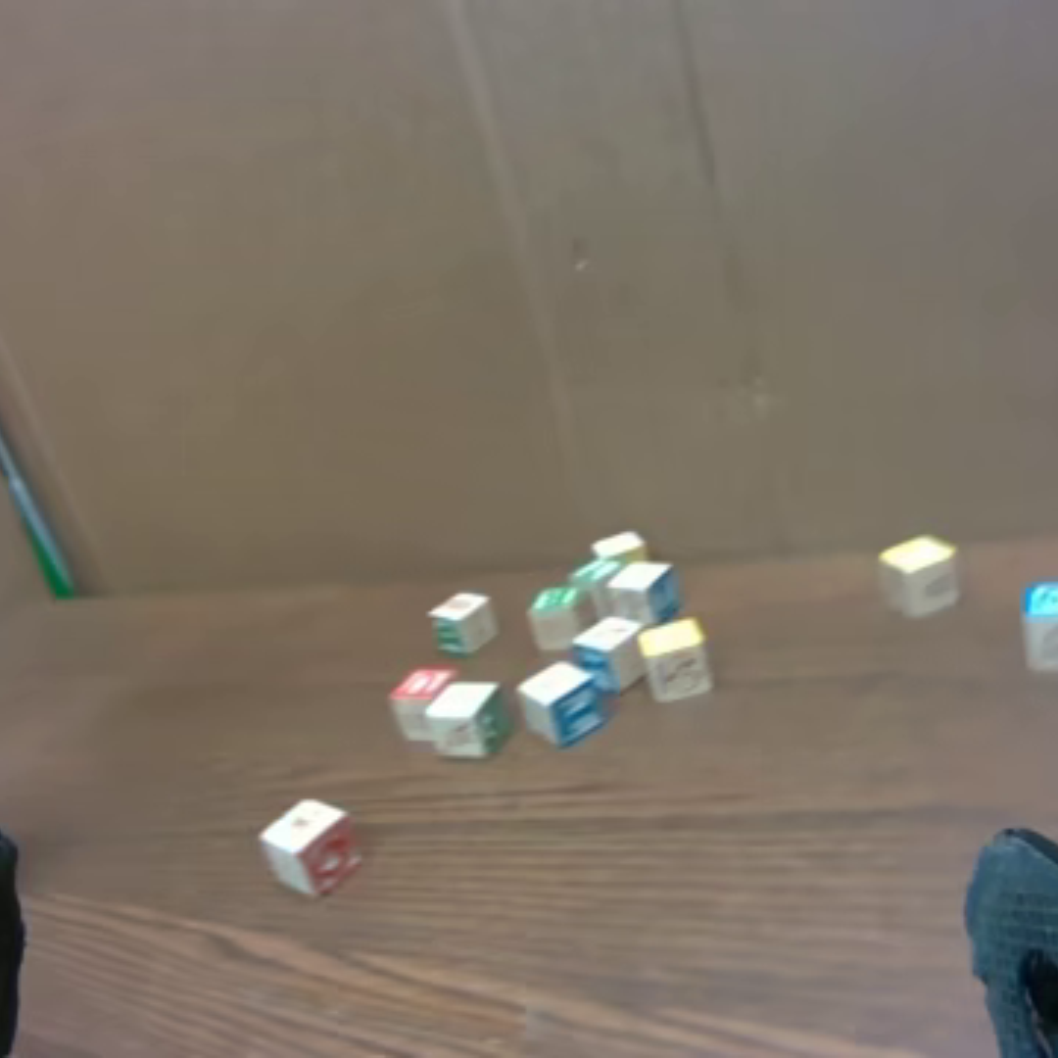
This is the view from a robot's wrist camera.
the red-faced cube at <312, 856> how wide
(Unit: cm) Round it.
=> 4
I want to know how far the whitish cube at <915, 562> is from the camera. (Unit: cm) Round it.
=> 52
